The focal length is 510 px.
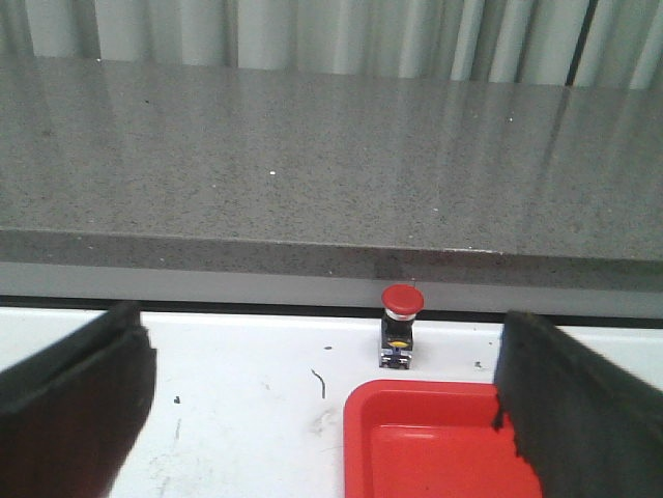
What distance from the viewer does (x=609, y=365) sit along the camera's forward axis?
75 mm

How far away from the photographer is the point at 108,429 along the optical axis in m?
0.082

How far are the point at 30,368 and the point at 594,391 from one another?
0.256ft

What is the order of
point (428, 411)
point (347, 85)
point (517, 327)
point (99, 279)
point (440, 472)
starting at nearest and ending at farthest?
point (517, 327), point (440, 472), point (428, 411), point (99, 279), point (347, 85)

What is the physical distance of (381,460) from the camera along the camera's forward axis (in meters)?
0.407

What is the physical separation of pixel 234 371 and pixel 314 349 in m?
0.081

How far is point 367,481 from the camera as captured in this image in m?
0.373

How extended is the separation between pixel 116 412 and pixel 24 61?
3.818ft

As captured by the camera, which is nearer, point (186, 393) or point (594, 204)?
point (186, 393)

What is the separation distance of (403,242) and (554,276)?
0.157m

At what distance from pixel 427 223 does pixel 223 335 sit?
24.3 centimetres

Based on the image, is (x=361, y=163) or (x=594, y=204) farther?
(x=361, y=163)

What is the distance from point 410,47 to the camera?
103.9cm

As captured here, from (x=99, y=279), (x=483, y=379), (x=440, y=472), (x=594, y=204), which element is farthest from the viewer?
(x=594, y=204)

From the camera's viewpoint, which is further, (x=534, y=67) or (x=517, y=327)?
(x=534, y=67)

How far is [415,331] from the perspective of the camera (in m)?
0.542

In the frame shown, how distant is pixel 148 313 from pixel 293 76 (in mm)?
643

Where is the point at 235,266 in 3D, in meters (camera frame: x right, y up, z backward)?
(-0.099, -0.041, -0.517)

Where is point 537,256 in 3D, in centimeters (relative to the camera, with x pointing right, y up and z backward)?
(20.2, -3.0, -50.3)

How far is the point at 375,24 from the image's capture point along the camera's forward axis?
1051mm

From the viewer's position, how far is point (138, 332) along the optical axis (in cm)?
9.1

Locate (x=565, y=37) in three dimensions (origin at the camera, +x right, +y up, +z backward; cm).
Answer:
(46.8, 37.8, -103.0)

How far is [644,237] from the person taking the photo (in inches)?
21.23
